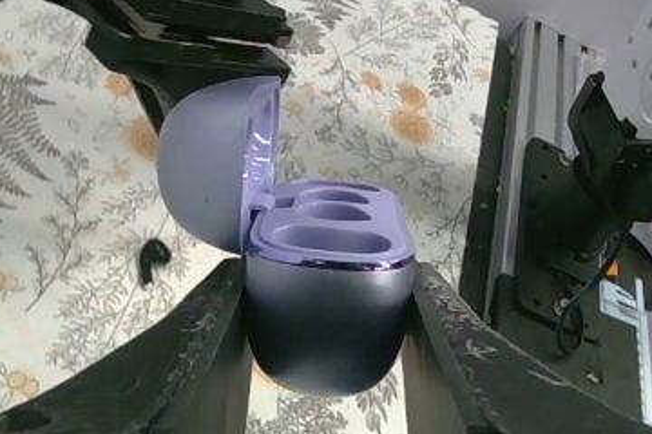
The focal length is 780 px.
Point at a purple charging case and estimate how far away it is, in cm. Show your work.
Location: (319, 235)
Edges: (213, 85), (384, 375)
Size in pixels = √((384 - 213)² + (375 - 85)²) = 337 px
Real size ≈ 5.6 cm
Distance from the camera = focal length × real size / size in pixels = 780 × 5.6 / 337 = 13.0 cm
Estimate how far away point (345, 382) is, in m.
0.123
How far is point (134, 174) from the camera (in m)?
0.510
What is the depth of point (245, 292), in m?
0.126
